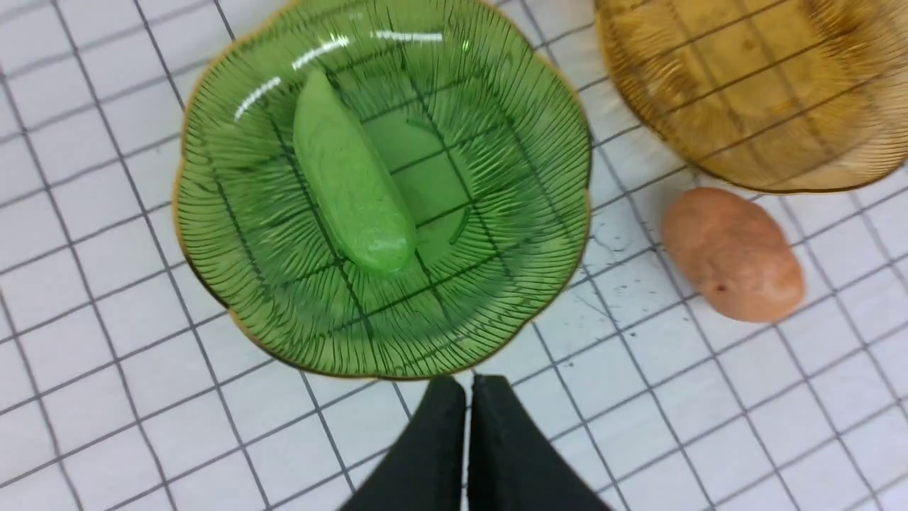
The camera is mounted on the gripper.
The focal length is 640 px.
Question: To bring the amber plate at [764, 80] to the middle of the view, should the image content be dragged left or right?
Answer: left

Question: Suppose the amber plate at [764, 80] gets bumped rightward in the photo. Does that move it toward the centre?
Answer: no

